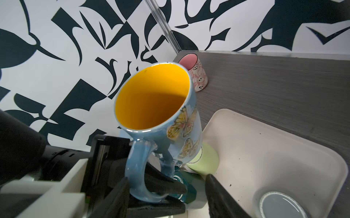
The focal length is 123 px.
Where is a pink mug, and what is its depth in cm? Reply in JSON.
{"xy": [197, 79], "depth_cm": 44.8}
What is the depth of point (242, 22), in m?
0.420
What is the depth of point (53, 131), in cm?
55.1
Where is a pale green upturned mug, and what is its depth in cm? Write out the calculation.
Location: (206, 160)
Opposite edges: (196, 172), (215, 150)
Size in pixels = √((215 − 196)² + (172 − 150)²) = 29 px
True size ≈ 7.5 cm
Distance = focal length × true size / size in pixels = 123 × 7.5 / 29 = 31.8 cm
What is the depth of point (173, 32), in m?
0.700
